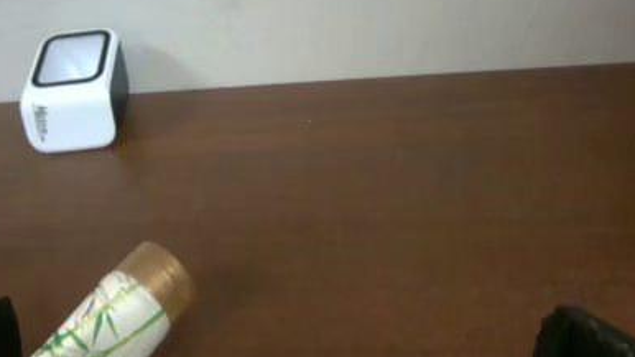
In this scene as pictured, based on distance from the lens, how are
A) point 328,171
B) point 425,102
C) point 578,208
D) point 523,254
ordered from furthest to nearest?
point 425,102 → point 328,171 → point 578,208 → point 523,254

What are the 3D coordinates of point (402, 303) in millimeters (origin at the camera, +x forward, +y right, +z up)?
(337, 50, -75)

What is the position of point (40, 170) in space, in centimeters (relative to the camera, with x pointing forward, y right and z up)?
(49.2, -26.8, 0.8)

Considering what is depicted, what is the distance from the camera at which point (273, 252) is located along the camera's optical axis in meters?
0.381

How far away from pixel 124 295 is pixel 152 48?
0.394 meters

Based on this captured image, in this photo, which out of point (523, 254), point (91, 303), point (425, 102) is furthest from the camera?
point (425, 102)

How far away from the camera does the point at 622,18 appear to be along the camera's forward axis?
1.964 ft

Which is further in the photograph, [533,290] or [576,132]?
[576,132]

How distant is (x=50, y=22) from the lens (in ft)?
1.907

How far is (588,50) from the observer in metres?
0.617

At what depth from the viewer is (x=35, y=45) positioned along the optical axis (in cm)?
59.7

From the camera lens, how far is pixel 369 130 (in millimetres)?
520

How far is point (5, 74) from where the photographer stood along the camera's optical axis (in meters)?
0.617

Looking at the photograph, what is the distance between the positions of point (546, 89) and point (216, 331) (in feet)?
1.418

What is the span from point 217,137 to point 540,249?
0.997 feet

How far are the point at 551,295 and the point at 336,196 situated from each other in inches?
6.54

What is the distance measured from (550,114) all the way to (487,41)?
0.125 meters

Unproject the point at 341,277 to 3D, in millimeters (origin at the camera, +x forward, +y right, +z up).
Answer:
(358, 14, -64)

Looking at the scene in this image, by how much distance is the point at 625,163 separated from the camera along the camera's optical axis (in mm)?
452

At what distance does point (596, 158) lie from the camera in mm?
461

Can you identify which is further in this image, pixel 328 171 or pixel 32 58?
pixel 32 58

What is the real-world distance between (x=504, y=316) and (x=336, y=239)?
4.71 inches

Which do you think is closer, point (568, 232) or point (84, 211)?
point (568, 232)
